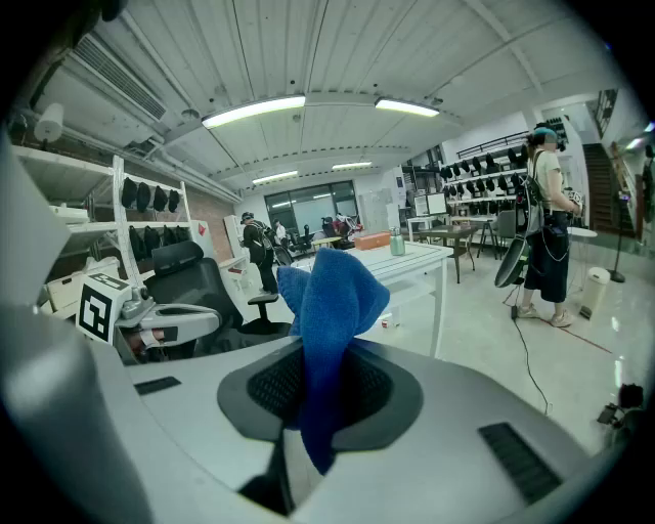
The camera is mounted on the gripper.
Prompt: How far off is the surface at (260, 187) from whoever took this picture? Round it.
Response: About 4.6 m.

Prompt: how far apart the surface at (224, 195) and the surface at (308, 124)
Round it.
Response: About 3.0 m.

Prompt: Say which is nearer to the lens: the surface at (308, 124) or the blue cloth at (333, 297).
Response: The blue cloth at (333, 297).

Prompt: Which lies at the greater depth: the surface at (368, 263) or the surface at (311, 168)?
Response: The surface at (311, 168).

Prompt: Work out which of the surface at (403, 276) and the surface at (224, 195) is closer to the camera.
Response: The surface at (403, 276).

